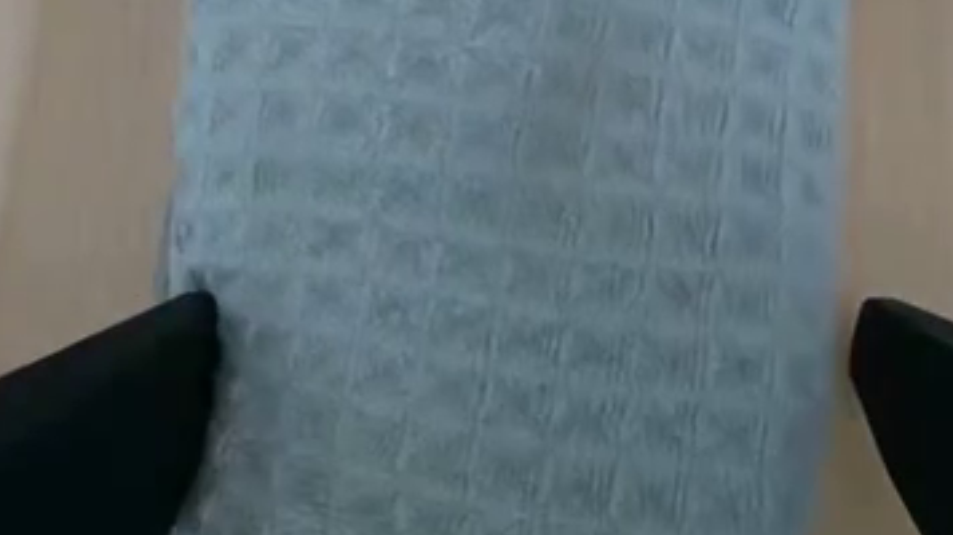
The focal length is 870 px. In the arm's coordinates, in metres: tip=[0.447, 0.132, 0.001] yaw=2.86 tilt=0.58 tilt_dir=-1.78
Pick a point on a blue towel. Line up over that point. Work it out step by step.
Blue towel: pixel (504, 223)
Where the gripper would land: (542, 334)
Offset right in the picture ≈ -0.004 m
Offset up in the picture ≈ 0.011 m
Picture right, in the arm's axes = (cos(yaw), sin(yaw)) = (cos(2.86), sin(2.86)) = (-0.961, 0.278)
Picture up, in the arm's axes = (-sin(yaw), cos(yaw)) = (-0.278, -0.961)
Move = offset right × picture right + offset up × picture up = -0.004 × (-0.961, 0.278) + 0.011 × (-0.278, -0.961) = (0.001, -0.012) m
New position = tip + move = (0.447, 0.132) + (0.001, -0.012) = (0.448, 0.120) m
Distance to move = √(0.001² + (-0.012)²) = 0.012 m
Lined up already (within 0.02 m)? 0.012 < 0.02, so yes
